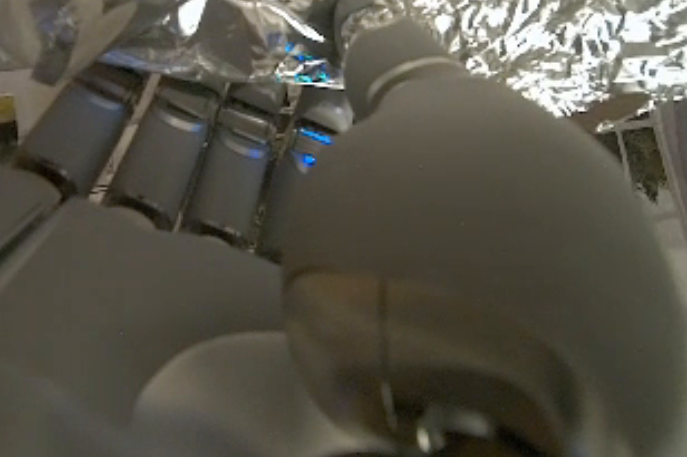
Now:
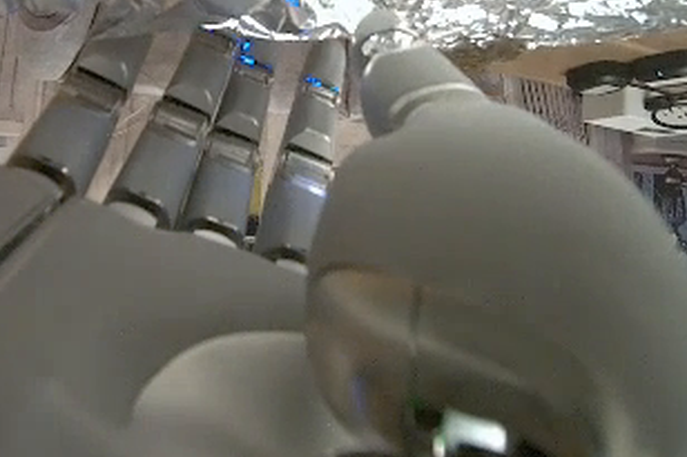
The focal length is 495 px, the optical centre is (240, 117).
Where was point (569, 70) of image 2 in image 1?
out of view
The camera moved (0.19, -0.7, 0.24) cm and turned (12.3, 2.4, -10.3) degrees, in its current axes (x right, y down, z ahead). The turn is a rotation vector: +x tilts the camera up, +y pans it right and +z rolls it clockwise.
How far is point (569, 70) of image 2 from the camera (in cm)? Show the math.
In image 1: out of view, so can't triangulate
Estimated depth ≈ 70.6 cm
